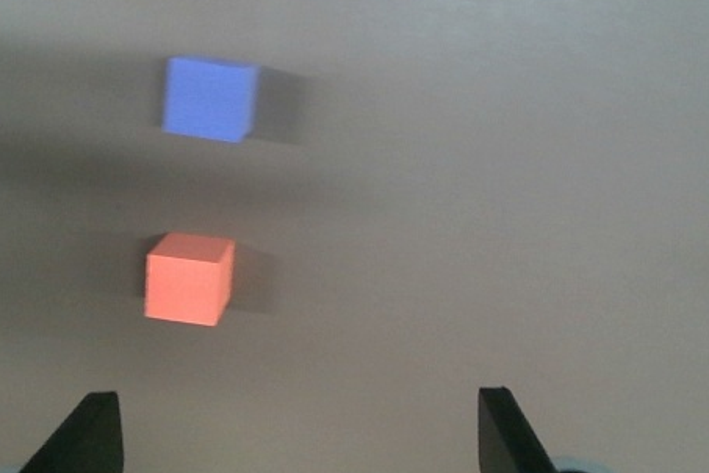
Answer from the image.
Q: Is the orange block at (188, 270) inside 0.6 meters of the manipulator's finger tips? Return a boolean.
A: true
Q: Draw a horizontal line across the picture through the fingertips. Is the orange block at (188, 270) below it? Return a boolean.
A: false
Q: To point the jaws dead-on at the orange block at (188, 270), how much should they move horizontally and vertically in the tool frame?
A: 0.117 meters to the left and 0.060 meters down
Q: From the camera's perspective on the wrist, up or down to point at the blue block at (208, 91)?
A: up
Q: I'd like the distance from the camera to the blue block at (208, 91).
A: 0.478 meters
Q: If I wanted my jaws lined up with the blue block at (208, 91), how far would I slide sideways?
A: 0.090 meters to the left
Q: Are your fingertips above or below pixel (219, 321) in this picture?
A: below
